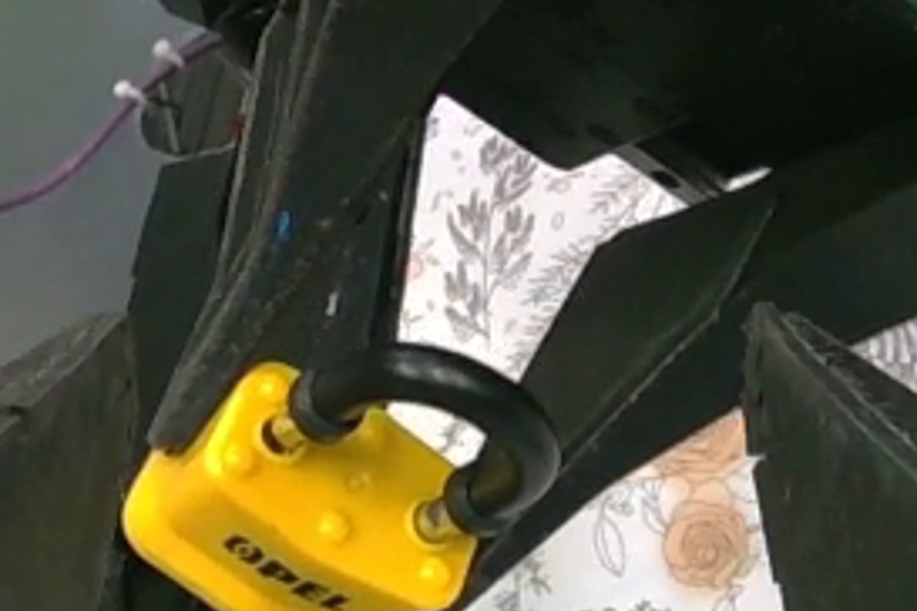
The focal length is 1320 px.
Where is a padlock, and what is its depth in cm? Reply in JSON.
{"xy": [303, 518], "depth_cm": 19.0}
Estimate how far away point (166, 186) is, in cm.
60.9
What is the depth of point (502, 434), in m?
0.166
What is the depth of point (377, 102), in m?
0.174
